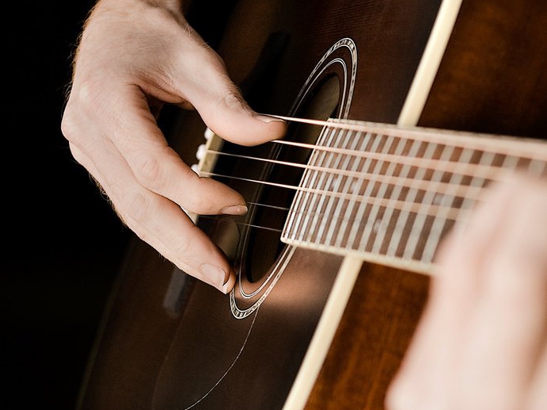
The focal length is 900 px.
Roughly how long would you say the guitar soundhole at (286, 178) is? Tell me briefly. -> Roughly 0.100 m at its longest.
